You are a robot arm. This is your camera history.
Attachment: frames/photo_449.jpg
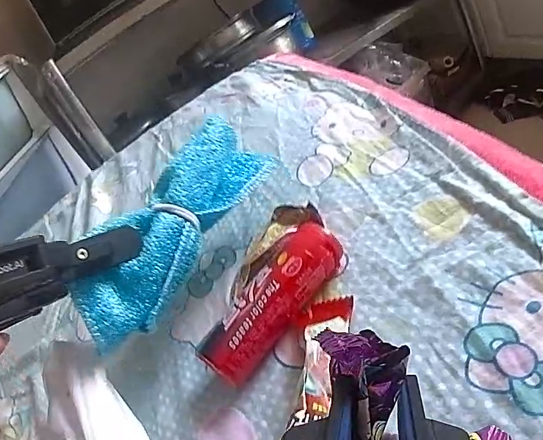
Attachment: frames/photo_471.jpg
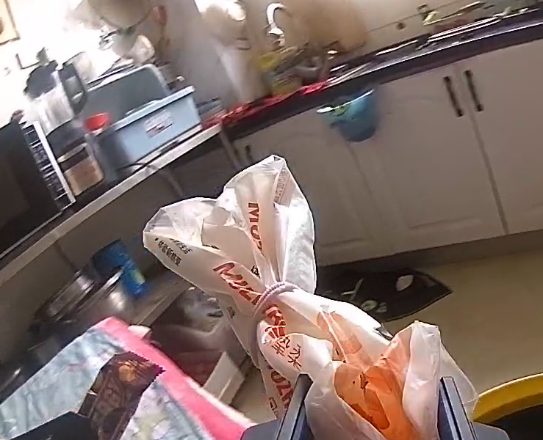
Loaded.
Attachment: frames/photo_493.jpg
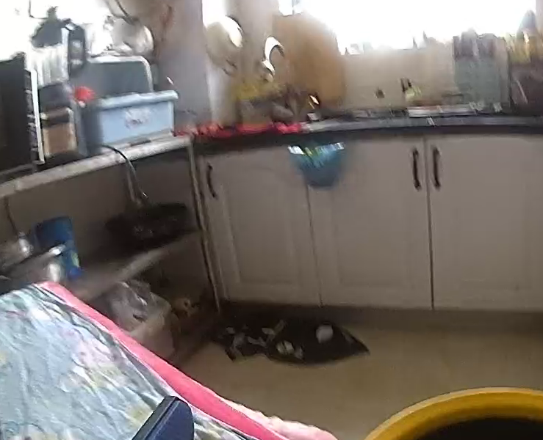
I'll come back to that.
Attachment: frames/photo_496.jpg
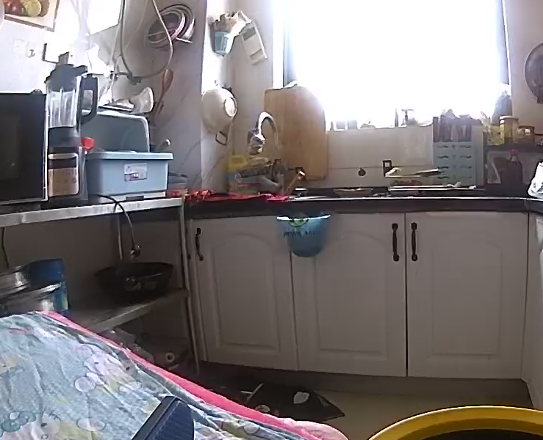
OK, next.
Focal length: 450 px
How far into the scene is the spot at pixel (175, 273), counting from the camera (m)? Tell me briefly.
I'd say 1.791 m.

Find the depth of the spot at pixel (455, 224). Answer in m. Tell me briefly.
Somewhere near 1.385 m.

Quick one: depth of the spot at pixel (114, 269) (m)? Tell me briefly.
Roughly 1.682 m.

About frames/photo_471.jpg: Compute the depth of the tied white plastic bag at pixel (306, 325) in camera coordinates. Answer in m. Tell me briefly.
The camera is 0.145 m from the tied white plastic bag at pixel (306, 325).

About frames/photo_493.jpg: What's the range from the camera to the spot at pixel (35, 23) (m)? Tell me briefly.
The depth is 1.404 m.

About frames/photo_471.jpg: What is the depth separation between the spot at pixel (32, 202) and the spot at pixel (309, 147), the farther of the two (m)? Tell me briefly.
0.563 m.

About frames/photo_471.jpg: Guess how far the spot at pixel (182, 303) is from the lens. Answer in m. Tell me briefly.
Looks like 1.403 m.

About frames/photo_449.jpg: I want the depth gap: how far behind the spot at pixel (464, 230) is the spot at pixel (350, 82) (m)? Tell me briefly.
Depth difference is 0.214 m.

